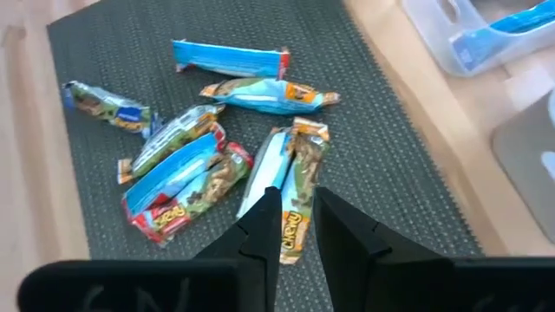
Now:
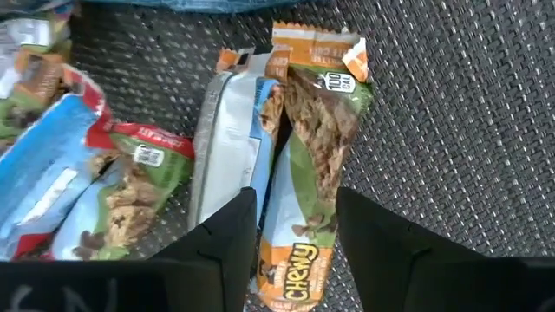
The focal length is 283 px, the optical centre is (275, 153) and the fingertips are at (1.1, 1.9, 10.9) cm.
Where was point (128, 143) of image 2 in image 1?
[230, 151]
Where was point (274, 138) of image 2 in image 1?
[289, 158]
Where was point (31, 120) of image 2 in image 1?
[188, 142]
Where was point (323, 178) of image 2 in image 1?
[307, 175]
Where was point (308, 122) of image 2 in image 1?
[303, 152]
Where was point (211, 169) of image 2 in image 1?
[261, 165]
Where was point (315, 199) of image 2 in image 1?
[303, 186]
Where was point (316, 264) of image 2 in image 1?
[300, 226]
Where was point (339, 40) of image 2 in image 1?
[318, 125]
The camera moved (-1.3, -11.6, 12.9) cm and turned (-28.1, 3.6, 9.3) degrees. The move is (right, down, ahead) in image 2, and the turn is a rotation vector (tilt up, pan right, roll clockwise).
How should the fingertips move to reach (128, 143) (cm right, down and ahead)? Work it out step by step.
In image 1: (230, 151)
Lens distortion: small
Corrected for the turn = (230, 151) rotated by (28.1, -3.6, -9.3) degrees = (192, 10)
Parallax in y = 10 − 143 = -133 px
Pixels from centre = 10 − 153 = -143 px
Depth = (focal length × move down − pixels from centre × move ahead) ÷ parallax = (283 × (-11.6) − (-143) × 12.9) ÷ (-133) = (-3282.8 − (-1844.7)) ÷ (-133) = -1438.1 ÷ (-133) = 10.8 cm
Right of the camera = (x − centre x) × depth ÷ focal length = (128 − 275) × 10.8 ÷ 283 = -5.6 cm
Down from the camera = (y − centre y) × depth ÷ focal length = (143 − 153) × 10.8 ÷ 283 = -0.4 cm
Offset = (right, down, depth) − fingertips = (-5.6, -0.4, 10.8) − (1.1, 1.9, 10.9) = (-6.7, -2.3, -0.1) cm
Between the fingers? no
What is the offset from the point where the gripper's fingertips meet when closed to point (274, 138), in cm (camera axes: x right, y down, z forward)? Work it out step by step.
In image 1: (289, 158)
Lens distortion: small
Corrected for the turn = (289, 158) rotated by (28.1, -3.6, -9.3) degrees = (260, 8)
Parallax in y = 8 − 138 = -130 px
Pixels from centre = 8 − 153 = -145 px
Depth = (focal length × move down − pixels from centre × move ahead) ÷ parallax = (283 × (-11.6) − (-145) × 12.9) ÷ (-130) = (-3282.8 − (-1870.5)) ÷ (-130) = -1412.3 ÷ (-130) = 10.9 cm
Right of the camera = (x − centre x) × depth ÷ focal length = (274 − 275) × 10.9 ÷ 283 = 0.0 cm
Down from the camera = (y − centre y) × depth ÷ focal length = (138 − 153) × 10.9 ÷ 283 = -0.6 cm
Offset = (right, down, depth) − fingertips = (0.0, -0.6, 10.9) − (1.1, 1.9, 10.9) = (-1.1, -2.5, 0.0) cm
Between the fingers? no
